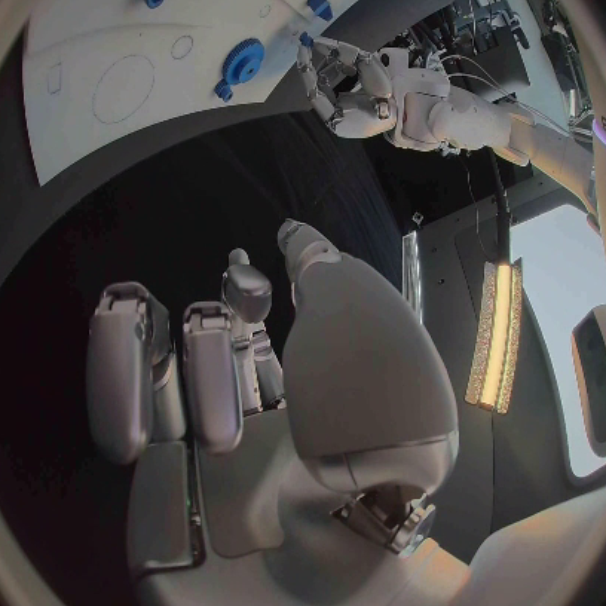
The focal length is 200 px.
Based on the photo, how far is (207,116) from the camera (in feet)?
0.796

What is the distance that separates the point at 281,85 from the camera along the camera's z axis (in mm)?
354

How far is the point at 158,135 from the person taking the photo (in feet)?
0.593

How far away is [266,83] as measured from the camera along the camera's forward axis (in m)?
0.272
